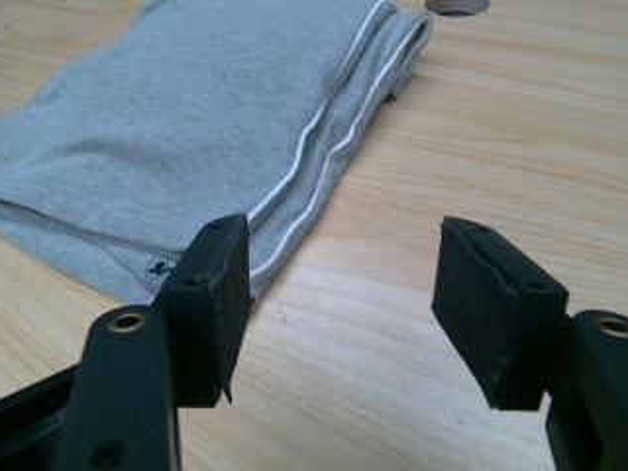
From the lens, the grey cloth located at <191, 128> is about 22.7 cm away.
The estimated distance from point <507, 159> to the grey cloth located at <191, 128> is 16.6 cm.
The depth of point <381, 391> is 15.2 cm.
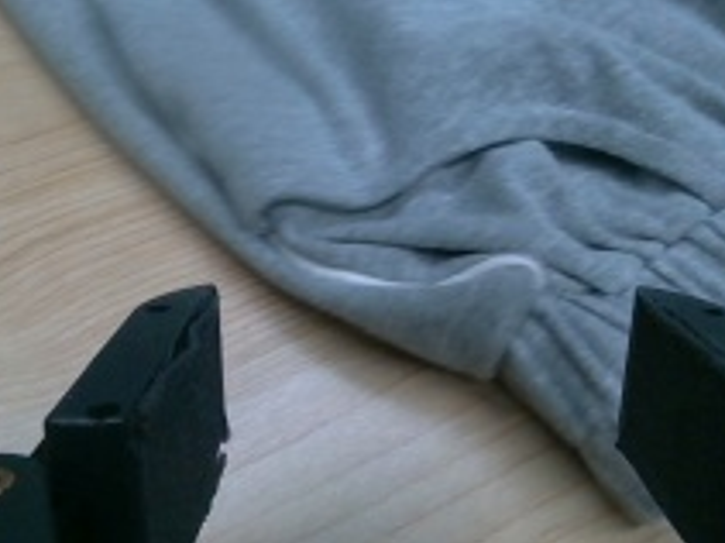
From the lens, point <499, 438> is about 14.2 cm away.
The estimated distance from point <695, 53> to point <692, 493> is 14.2 cm.
The depth of point <695, 53> is 19.0 cm.
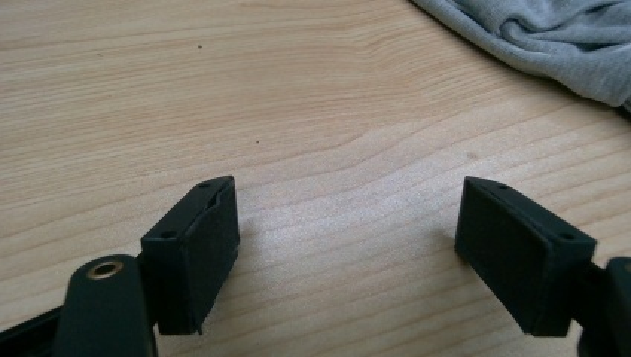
From the lens, point <262, 194> is about 11.3 cm away.
The estimated distance from the grey shorts located at <549, 40> to point <354, 127> is 9.6 cm.
The depth of point <49, 177> is 11.7 cm.
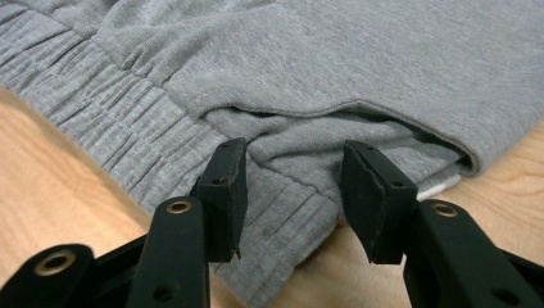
From the lens, point <234, 247> is about 7.8 cm away.
The estimated distance from point <375, 112> to point <234, 247> is 7.7 cm.
The depth of point <375, 112> is 11.4 cm.
